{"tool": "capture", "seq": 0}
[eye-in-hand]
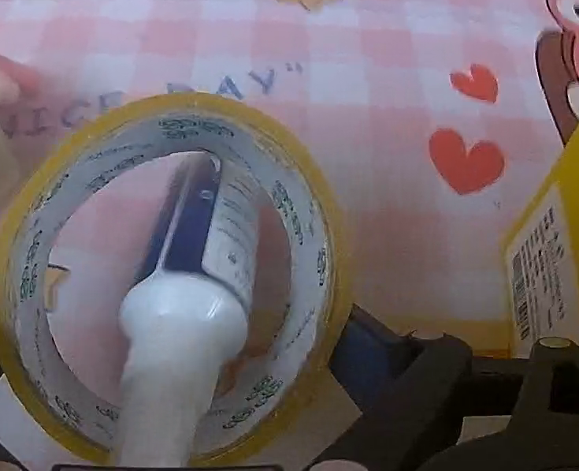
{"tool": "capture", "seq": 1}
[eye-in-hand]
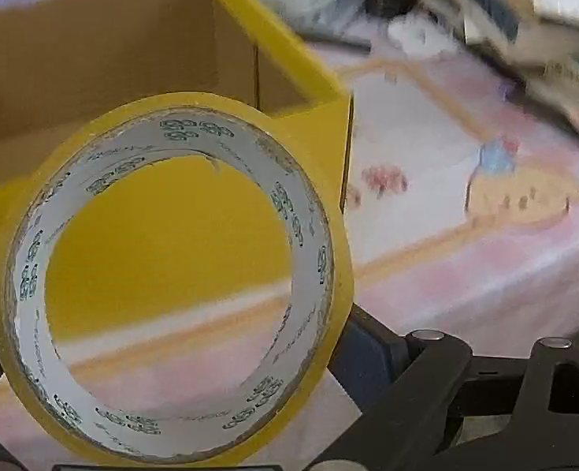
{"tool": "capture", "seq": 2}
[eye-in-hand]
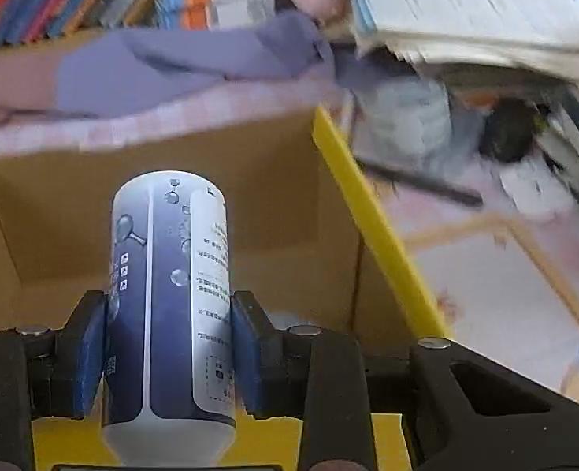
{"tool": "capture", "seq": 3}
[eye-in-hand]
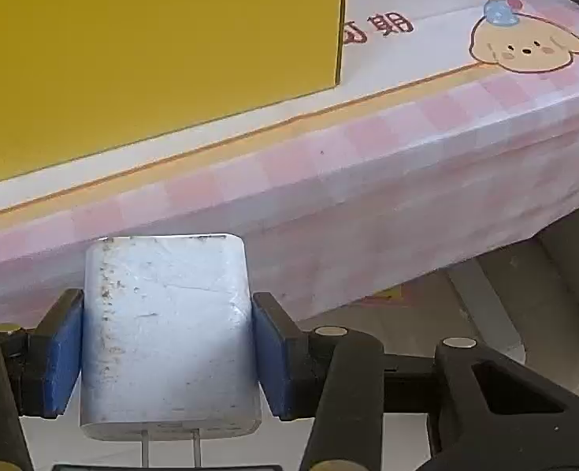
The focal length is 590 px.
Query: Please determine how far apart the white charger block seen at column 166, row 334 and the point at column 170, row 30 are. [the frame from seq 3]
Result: 18.9 centimetres.
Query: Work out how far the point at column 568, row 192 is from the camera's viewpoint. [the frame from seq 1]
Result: 40.2 centimetres.
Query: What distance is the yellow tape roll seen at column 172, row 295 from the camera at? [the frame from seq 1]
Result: 31.0 centimetres.
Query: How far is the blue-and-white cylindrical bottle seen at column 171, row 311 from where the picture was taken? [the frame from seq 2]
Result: 12.6 centimetres.
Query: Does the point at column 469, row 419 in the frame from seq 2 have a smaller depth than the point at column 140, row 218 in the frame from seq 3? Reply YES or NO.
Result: YES.
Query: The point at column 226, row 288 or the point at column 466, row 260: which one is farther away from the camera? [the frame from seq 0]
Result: The point at column 466, row 260.
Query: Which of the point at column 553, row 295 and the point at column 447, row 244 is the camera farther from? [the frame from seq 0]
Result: The point at column 447, row 244.
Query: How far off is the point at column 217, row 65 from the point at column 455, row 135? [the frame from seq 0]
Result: 11.0 centimetres.
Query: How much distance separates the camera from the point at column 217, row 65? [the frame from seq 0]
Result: 25.3 centimetres.
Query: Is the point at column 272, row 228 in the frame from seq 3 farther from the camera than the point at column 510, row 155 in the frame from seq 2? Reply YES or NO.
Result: NO.
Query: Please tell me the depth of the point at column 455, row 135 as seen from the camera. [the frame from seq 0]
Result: 24.3 centimetres.
